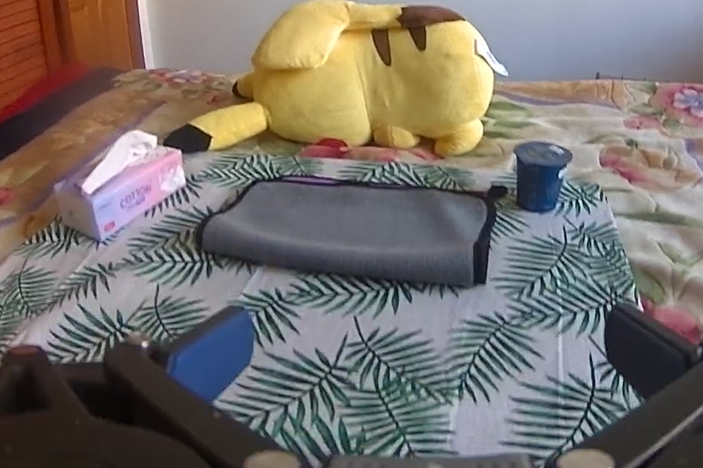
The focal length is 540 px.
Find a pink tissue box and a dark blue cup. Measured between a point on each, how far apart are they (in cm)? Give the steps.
Pink tissue box: pixel (155, 177), depth ≈ 57.4 cm
Dark blue cup: pixel (542, 162), depth ≈ 57.5 cm
Gap across the image ≈ 45.0 cm
Depth gap = 57.5 − 57.4 = 0.1 cm
Straight-line distance = √(gap across the image² + depth gap²) = √(45.0² + 0.1²) = 45.0 cm
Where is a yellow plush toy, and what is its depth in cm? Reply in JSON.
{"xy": [347, 70], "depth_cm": 77.1}
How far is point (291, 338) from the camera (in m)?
0.41
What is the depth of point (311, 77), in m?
0.76
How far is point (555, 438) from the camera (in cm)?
32.1
